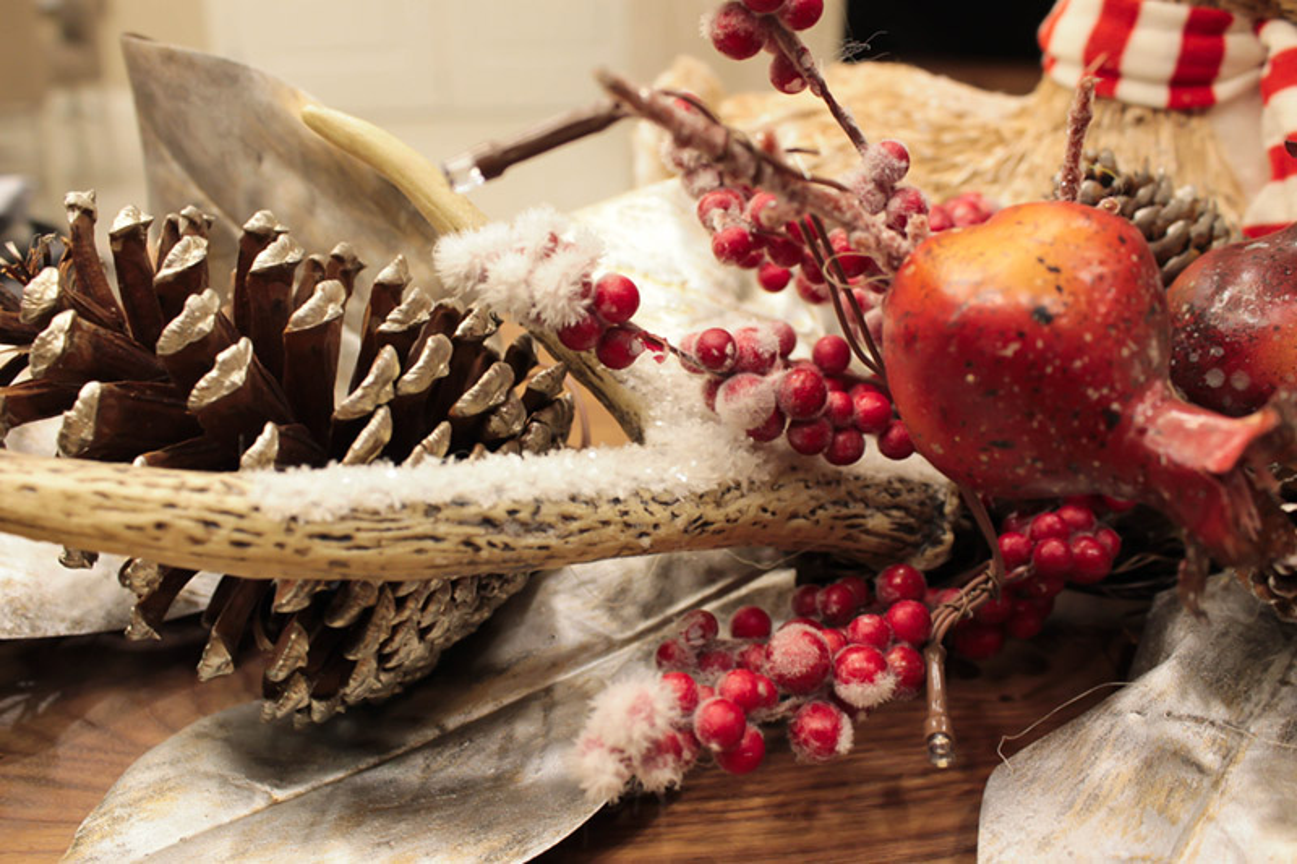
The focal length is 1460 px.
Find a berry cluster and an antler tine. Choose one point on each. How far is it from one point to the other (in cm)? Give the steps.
Berry cluster: pixel (793, 393), depth ≈ 29.6 cm
Antler tine: pixel (461, 219), depth ≈ 32.6 cm
Offset across the image ≈ 8.1 cm
Depth offset = 32.6 − 29.6 = 3.0 cm
Straight-line distance = √(offset across the image² + depth offset²) = √(8.1² + 3.0²) = 8.6 cm
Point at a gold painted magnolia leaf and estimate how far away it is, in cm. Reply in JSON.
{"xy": [422, 736], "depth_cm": 30.4}
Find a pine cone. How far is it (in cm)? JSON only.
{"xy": [1158, 211], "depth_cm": 34.5}
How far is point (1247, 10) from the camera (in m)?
0.400
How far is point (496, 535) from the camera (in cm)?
27.2
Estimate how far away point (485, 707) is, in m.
0.309
